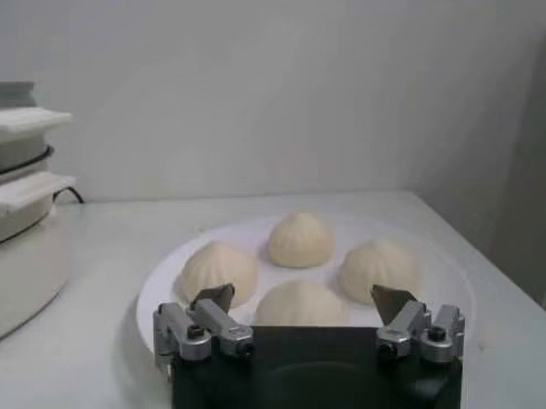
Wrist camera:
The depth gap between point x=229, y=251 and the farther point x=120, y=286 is 2.2 in.
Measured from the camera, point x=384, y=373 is 5.2 in away.
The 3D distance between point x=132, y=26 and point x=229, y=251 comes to 17.8 in.
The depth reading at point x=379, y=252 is 13.8 in.
